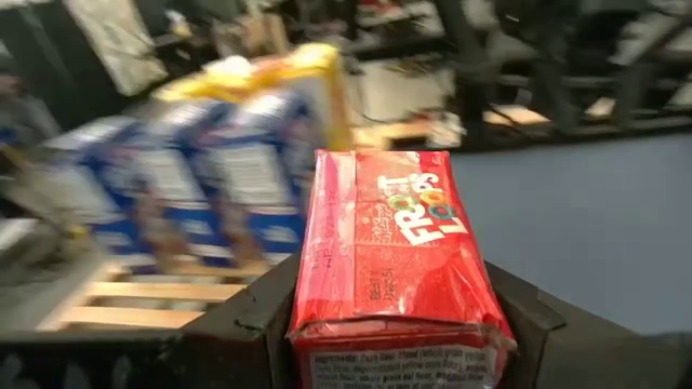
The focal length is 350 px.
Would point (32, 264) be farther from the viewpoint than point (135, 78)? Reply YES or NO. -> NO
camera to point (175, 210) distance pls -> 267 millimetres
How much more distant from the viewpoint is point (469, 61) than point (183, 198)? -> 344 millimetres
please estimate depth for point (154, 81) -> 5520 millimetres
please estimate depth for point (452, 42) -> 608 millimetres
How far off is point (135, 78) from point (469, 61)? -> 6016 millimetres
